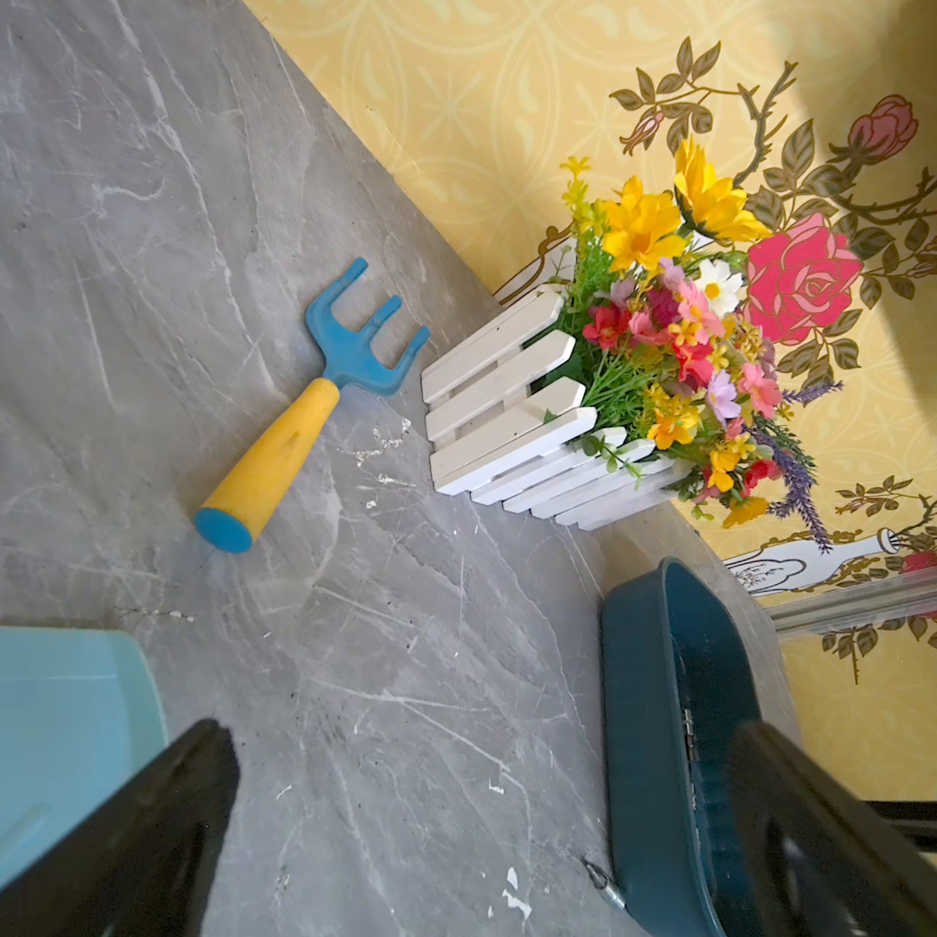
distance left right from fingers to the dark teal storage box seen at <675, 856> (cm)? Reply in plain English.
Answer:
To line the gripper up with the dark teal storage box seen at <675, 856>, it needs to move 11.7 centimeters right.
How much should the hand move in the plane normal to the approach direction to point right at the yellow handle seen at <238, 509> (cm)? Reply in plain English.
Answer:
To line the gripper up with the yellow handle seen at <238, 509> in its own frame, it should move 9.7 centimeters left and 2.7 centimeters down.
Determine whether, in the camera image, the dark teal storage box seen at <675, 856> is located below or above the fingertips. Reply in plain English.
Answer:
In the camera image, the dark teal storage box seen at <675, 856> is below the fingertips.
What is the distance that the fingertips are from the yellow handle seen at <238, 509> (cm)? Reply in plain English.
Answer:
Measured from the fingertips, the yellow handle seen at <238, 509> is 15.6 centimeters away.
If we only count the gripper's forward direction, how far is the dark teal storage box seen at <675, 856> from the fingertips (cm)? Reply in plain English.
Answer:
Only counting the approach direction, the dark teal storage box seen at <675, 856> is forward of the fingertip plane by 10.9 centimeters.
